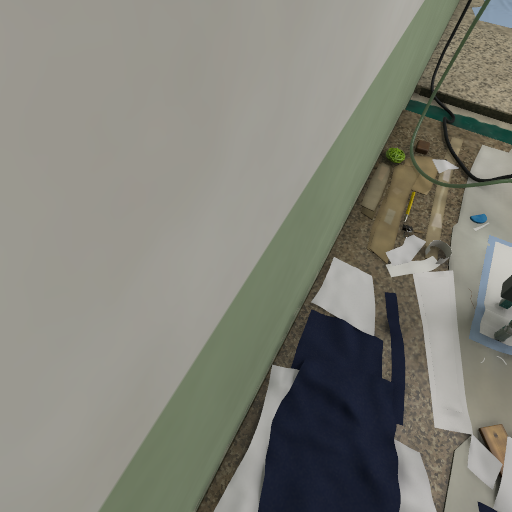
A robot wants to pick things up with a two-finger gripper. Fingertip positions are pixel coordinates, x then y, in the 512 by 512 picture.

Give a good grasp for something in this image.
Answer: [[381, 159], [406, 157]]

